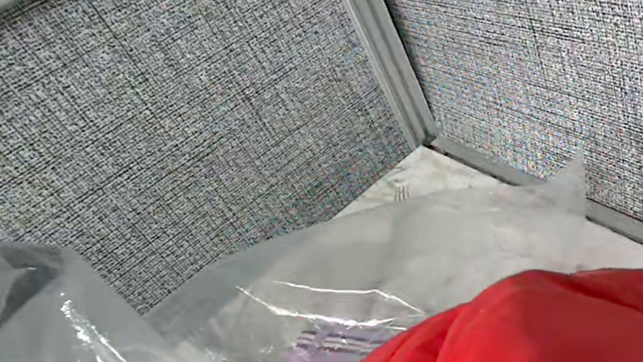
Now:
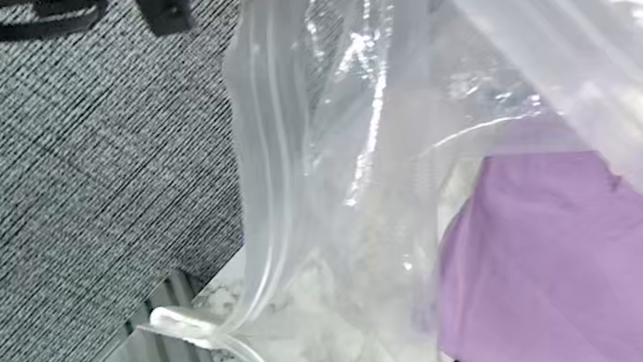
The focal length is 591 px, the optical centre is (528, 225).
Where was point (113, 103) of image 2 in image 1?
out of view
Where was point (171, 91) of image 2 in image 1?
out of view
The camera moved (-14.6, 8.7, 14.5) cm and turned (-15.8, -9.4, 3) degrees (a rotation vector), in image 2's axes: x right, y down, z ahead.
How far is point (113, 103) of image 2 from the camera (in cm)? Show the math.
Same point in image 1: out of view, so can't triangulate
Depth by eye ≈ 57.8 cm
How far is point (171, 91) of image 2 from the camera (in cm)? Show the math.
Same point in image 1: out of view, so can't triangulate
Depth by eye ≈ 60.5 cm
